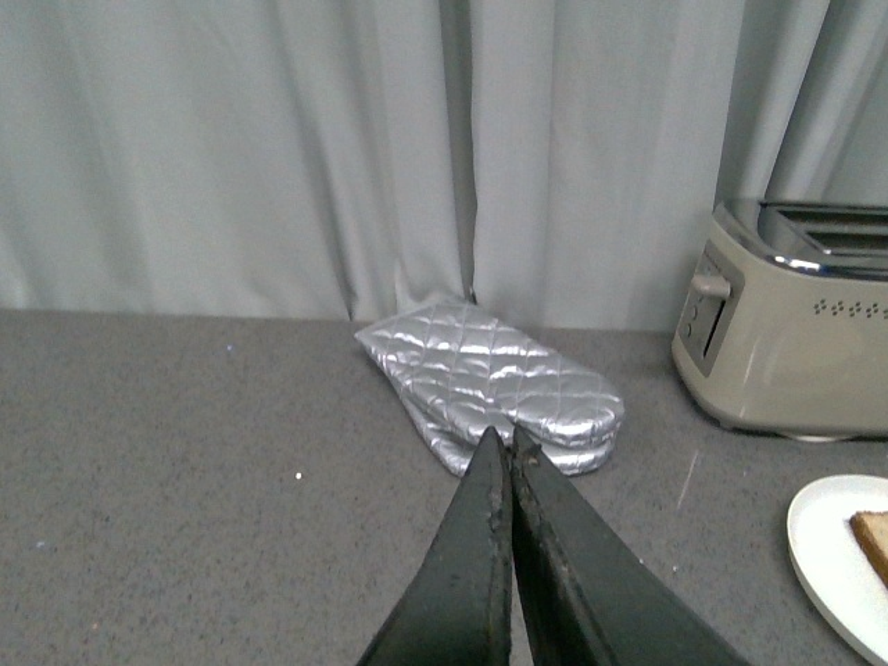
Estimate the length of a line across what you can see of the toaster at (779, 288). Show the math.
Physical size ≈ 22.5 cm
Opposite edges: (779, 203), (779, 433)
Apparent size = 433 - 203 = 230 px
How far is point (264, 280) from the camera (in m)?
0.668
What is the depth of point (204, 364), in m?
0.606
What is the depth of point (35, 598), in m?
0.373
